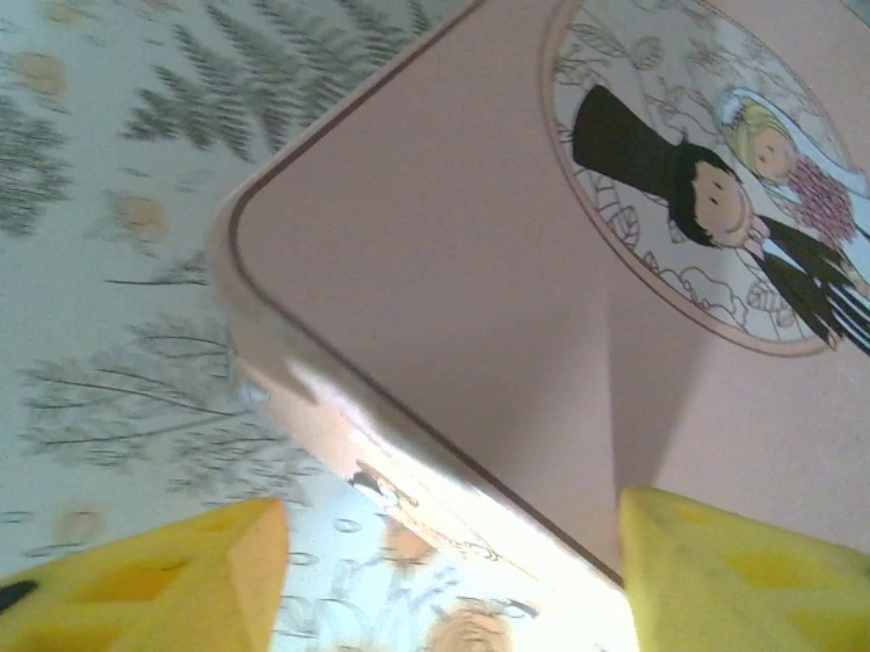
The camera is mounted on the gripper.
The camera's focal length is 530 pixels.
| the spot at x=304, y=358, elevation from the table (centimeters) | 9 |
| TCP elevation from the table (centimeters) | 8 |
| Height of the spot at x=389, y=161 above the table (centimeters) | 9 |
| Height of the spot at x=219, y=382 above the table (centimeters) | 0 |
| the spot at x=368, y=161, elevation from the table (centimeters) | 9 |
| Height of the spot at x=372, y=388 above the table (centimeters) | 9 |
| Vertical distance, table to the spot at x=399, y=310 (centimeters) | 9 |
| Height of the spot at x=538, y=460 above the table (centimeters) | 9 |
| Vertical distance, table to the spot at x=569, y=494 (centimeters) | 9 |
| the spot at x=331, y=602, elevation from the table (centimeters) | 0 |
